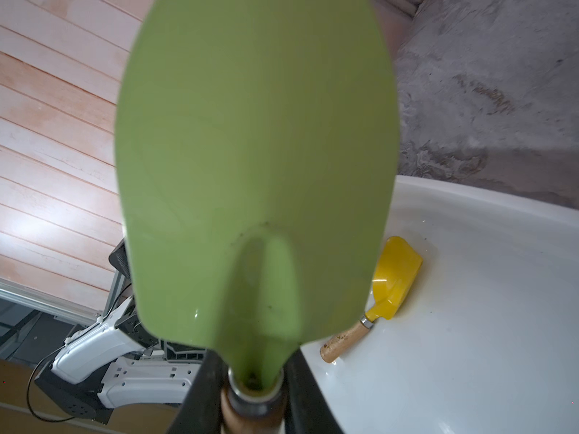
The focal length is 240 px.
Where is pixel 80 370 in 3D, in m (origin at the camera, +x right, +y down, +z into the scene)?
(-0.326, 0.225, 0.338)

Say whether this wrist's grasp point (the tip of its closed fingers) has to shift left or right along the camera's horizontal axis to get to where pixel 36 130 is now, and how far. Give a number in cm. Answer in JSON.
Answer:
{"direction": "left", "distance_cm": 60.6}

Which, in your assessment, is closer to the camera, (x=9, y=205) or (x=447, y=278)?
(x=447, y=278)

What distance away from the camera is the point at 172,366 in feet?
1.242

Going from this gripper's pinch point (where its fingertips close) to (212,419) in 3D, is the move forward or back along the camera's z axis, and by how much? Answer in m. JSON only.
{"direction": "back", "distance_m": 0.034}

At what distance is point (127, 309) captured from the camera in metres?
0.308

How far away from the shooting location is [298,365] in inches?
3.06

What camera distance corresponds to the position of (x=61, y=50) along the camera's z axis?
481 mm

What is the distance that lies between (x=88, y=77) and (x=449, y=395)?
0.803 m

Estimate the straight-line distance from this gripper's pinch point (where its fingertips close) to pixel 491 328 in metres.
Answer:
0.219

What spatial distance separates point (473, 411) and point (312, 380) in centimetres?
21.9

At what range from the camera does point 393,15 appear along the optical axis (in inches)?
22.05

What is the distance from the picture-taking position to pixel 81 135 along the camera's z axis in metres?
0.531

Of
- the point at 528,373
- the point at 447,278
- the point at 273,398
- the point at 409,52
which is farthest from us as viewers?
the point at 409,52

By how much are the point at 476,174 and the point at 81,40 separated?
77.1 cm

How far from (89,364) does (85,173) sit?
44.0 centimetres

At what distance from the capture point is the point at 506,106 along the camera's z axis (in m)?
0.281

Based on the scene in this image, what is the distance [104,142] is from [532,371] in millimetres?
768

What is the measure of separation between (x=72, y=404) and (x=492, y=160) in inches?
25.61

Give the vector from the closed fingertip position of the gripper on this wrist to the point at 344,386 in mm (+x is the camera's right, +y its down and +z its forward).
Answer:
(83, 161, 244)

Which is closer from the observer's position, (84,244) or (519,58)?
(519,58)

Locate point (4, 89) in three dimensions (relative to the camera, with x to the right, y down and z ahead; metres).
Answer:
(-0.670, -0.280, 0.476)

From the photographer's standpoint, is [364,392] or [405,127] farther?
[405,127]

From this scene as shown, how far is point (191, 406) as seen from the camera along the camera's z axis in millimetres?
61

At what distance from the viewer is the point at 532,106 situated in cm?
25.7

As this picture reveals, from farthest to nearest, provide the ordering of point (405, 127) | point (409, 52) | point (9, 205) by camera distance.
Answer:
point (9, 205) → point (409, 52) → point (405, 127)

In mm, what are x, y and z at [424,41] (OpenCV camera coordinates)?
(229, -284, 453)
